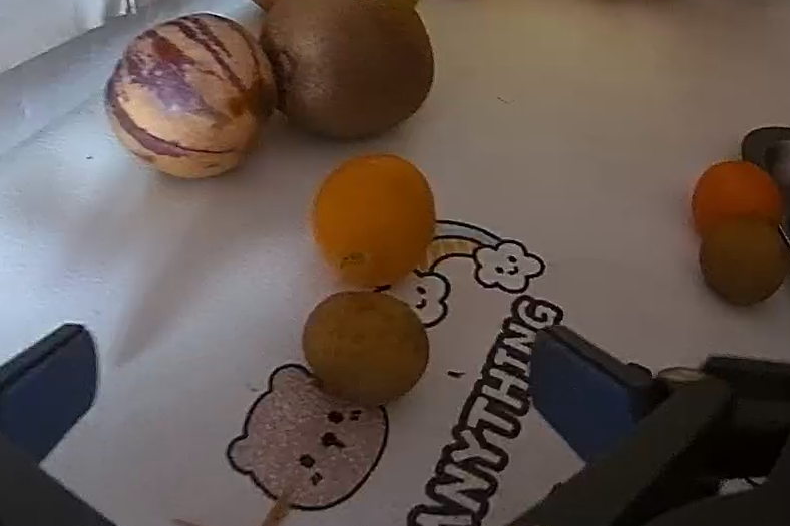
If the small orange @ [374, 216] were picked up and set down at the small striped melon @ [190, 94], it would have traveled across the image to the left.
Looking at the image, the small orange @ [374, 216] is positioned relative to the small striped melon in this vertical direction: down.
